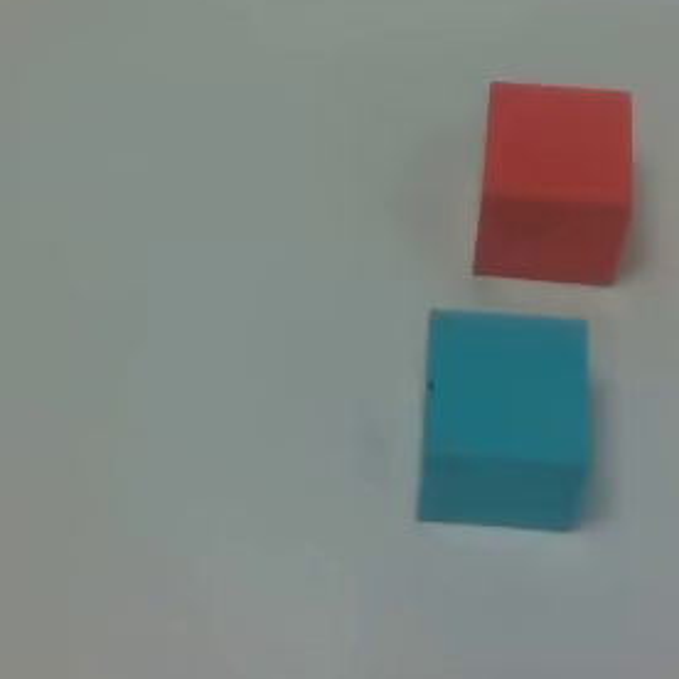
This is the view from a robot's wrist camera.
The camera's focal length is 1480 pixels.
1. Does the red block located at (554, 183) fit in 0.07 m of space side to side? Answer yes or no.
Yes.
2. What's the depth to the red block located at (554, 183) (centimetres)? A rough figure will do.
Close to 38 cm.
